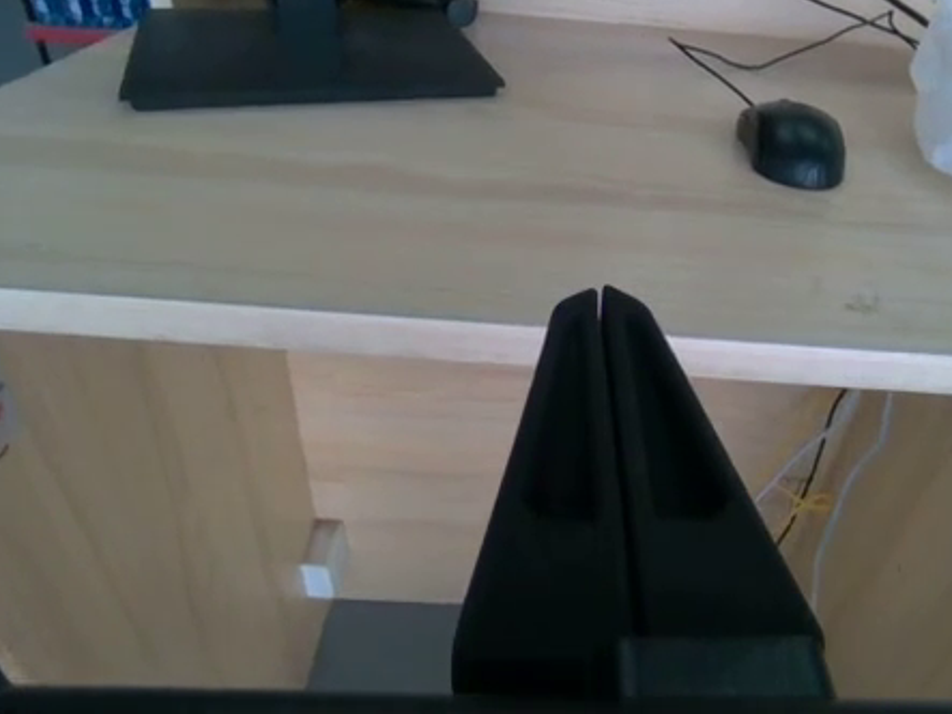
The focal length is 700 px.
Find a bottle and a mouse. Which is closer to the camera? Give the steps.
Bottle: at (80, 18), depth ≈ 120.8 cm
Mouse: at (791, 136), depth ≈ 38.1 cm
Compare the depths: 38.1 < 120.8
Answer: mouse
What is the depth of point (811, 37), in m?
0.63
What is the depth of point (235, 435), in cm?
72.8
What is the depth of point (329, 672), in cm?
109.9
